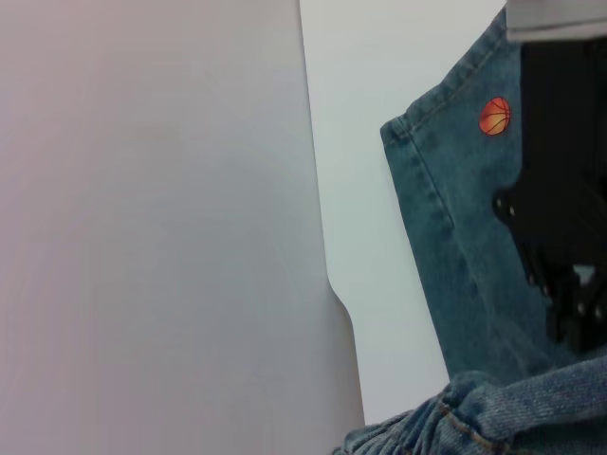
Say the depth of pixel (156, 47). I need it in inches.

About 15in

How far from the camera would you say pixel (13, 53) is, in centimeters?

About 32cm

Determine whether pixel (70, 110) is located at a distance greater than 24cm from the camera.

Yes

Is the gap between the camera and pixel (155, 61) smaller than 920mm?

Yes

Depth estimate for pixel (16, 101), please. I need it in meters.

About 0.32m

